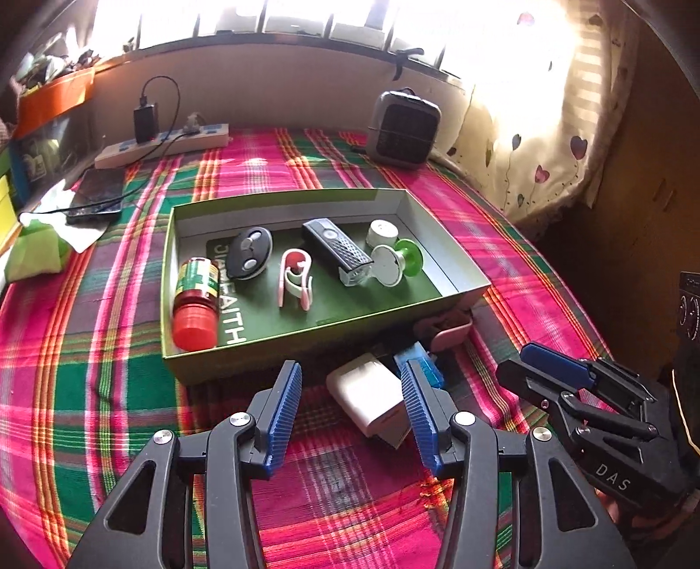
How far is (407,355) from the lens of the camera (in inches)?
6.22

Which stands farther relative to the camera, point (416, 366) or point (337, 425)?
point (337, 425)

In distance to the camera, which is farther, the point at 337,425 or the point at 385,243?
the point at 385,243

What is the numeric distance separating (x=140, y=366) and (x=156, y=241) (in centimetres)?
12.6

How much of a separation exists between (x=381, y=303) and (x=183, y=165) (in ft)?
1.113

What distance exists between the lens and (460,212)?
1.222 ft

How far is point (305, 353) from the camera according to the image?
0.154 meters

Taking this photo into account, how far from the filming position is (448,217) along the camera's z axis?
1.141 feet

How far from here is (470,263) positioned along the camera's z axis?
0.729 feet

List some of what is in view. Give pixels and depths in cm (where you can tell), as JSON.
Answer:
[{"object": "phone", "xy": [98, 192]}, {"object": "red-capped bottle", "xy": [195, 306], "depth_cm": 13.5}, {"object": "pink case", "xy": [449, 331], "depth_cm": 17.5}, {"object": "white cap", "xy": [382, 231], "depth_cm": 24.2}, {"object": "power strip", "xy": [167, 146], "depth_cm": 31.9}, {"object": "black bike light", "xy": [338, 250], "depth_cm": 20.5}]

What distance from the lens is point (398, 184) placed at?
38.2 centimetres

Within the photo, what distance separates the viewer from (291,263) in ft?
0.640

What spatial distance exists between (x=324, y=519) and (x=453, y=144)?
0.741 metres

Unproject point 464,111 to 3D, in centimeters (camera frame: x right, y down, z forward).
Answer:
(27.9, -42.8, 52.0)

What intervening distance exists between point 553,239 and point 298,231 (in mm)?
983

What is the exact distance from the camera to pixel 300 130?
0.493 meters

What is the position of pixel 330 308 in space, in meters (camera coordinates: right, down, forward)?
(-0.014, 0.017, 0.193)

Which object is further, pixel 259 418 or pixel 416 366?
pixel 416 366
